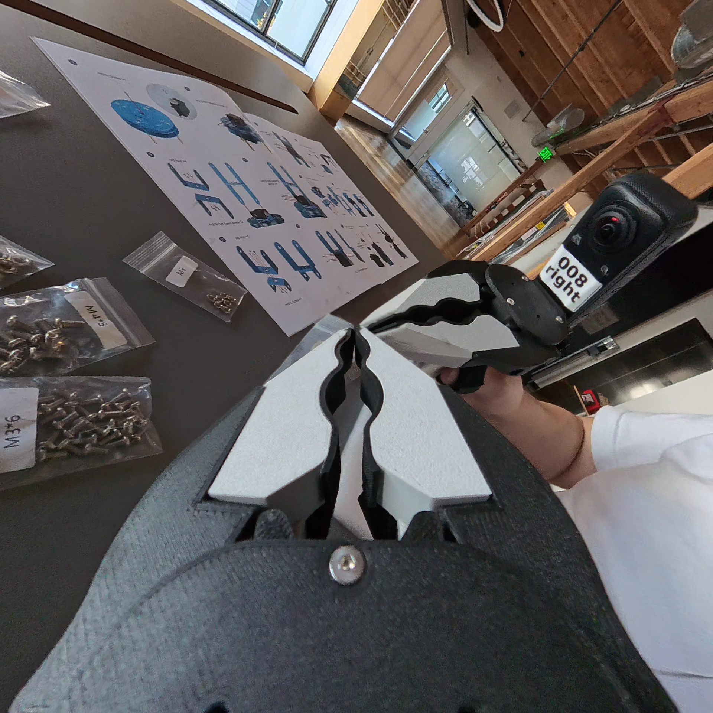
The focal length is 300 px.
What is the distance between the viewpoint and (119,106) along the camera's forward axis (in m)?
0.239

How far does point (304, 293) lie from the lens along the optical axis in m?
0.271

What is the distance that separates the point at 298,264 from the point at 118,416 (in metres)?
0.200

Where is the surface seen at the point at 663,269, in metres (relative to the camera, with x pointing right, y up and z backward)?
(3.971, 1.128, -3.875)

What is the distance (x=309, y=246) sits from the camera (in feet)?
1.012

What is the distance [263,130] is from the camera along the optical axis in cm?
40.3

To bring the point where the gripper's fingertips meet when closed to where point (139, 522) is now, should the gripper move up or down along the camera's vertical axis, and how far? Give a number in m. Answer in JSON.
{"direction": "down", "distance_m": 0.048}

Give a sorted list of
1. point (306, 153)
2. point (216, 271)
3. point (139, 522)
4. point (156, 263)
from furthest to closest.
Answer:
point (306, 153), point (216, 271), point (156, 263), point (139, 522)

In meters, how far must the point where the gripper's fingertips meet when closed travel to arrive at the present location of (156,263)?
0.135

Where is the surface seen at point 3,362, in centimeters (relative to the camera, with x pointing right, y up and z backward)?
(-13.5, -0.2, -11.4)

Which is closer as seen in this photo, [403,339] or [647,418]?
[403,339]

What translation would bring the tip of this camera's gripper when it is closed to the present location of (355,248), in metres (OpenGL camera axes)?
(-0.001, 0.129, -0.245)

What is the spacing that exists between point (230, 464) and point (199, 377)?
0.361 ft

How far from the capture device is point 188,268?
0.650 feet

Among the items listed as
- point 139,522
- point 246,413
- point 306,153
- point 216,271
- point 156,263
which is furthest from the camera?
point 306,153

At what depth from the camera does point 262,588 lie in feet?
0.156

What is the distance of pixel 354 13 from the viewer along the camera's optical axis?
4481 millimetres

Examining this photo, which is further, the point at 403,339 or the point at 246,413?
the point at 403,339

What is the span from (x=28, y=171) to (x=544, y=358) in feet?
1.036

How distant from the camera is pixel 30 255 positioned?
14.0 centimetres

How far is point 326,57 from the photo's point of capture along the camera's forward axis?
16.112ft

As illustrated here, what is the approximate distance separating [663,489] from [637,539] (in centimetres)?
5.0

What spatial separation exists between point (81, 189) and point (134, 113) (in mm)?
120

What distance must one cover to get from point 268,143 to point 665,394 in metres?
3.341

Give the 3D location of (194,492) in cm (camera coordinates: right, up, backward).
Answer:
(-3.6, -3.0, -6.6)

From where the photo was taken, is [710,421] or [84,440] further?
[710,421]

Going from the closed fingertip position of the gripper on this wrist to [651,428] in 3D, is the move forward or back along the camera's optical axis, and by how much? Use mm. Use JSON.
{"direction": "forward", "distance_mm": 157}
